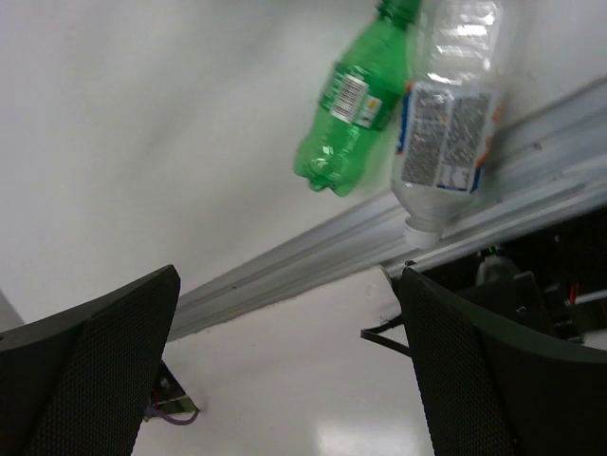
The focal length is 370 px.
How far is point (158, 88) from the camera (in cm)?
40.9
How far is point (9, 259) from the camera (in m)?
0.68
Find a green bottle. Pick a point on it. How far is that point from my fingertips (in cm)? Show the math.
Where the fingertips would meet: pixel (288, 275), depth: about 14.9 cm
Green bottle: pixel (363, 90), depth: about 26.6 cm
Ahead = object depth - fingertip depth = 26.6 - 14.9 = 11.7 cm
Right of the fingertips: about 4.9 cm
Down from the fingertips: about -11.9 cm
Straight-line distance = sqrt(ahead^2 + right^2 + down^2) = sqrt(11.7^2 + 4.9^2 + (-11.9)^2) = 17.4 cm
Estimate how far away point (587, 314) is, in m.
0.32
